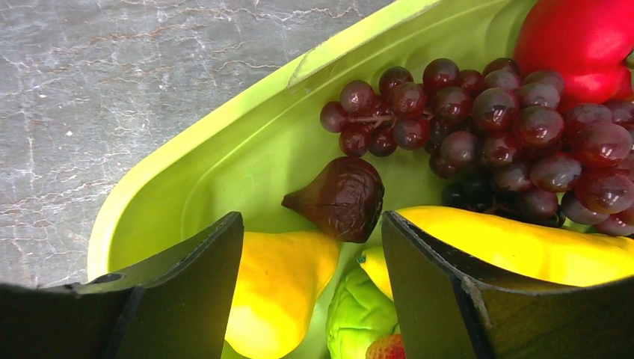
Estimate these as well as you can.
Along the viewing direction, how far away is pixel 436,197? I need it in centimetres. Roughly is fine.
23 centimetres from the camera.
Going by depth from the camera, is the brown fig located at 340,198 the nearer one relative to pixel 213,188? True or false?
True.
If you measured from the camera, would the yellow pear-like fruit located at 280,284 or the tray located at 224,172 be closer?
Closer: the yellow pear-like fruit
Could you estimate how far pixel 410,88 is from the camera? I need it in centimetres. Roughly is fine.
Somewhere near 18 centimetres.
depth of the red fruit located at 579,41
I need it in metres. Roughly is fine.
I'd say 0.16 metres.
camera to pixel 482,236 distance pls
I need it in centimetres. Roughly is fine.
Looks like 15 centimetres.
